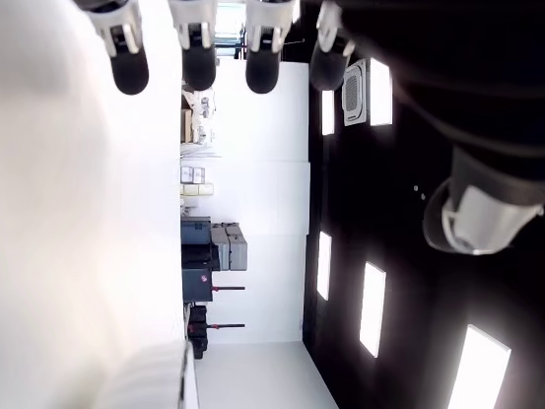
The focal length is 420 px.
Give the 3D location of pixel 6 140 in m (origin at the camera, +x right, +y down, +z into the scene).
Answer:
(-0.053, -0.013, 0.068)

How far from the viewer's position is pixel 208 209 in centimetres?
344.8

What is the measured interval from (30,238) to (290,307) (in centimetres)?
373.8

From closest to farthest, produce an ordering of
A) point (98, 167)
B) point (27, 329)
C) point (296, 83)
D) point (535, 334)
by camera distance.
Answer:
1. point (27, 329)
2. point (98, 167)
3. point (535, 334)
4. point (296, 83)

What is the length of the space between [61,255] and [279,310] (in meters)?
3.71

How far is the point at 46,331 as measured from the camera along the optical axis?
0.284ft

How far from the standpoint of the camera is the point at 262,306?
364.4cm

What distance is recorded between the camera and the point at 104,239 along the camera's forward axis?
153mm

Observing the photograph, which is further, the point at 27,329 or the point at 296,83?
the point at 296,83

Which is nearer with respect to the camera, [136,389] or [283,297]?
[136,389]

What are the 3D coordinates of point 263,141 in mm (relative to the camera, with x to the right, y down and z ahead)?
(-73, -525, 3426)

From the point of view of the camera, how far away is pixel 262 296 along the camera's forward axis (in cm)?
362.2

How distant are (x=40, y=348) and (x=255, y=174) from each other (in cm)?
340.3

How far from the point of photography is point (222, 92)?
3298 mm

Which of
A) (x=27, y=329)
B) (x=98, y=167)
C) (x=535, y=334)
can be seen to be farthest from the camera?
(x=535, y=334)

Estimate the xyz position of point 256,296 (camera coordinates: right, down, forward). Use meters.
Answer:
(-0.138, 0.812, 3.613)

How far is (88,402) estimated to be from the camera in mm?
111

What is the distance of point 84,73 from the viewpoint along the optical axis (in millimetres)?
117

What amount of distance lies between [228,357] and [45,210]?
348.3cm

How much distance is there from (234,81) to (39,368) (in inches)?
133.76

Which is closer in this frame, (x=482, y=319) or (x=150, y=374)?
(x=150, y=374)

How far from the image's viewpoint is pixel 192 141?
332.1 cm

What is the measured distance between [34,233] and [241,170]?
3382 millimetres
